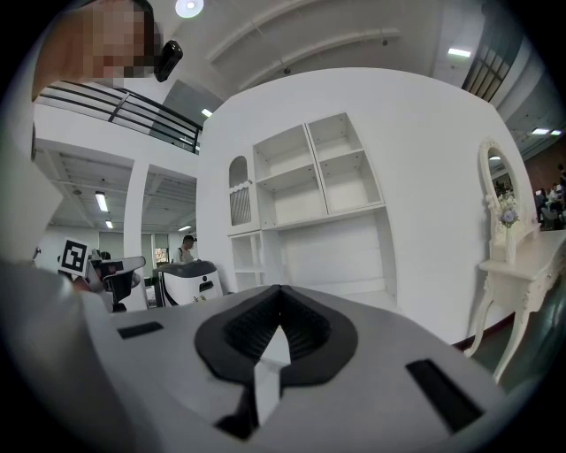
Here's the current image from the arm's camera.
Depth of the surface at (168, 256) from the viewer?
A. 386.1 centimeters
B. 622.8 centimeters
B. 622.8 centimeters
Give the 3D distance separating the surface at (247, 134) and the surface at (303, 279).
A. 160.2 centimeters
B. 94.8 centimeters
A. 160.2 centimeters
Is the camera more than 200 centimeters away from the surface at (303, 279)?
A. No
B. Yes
A. No
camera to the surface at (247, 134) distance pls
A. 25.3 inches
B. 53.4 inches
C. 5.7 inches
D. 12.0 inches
B. 53.4 inches
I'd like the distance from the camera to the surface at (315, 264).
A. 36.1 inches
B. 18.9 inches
A. 36.1 inches
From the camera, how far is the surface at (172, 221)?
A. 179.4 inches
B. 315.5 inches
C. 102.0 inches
A. 179.4 inches
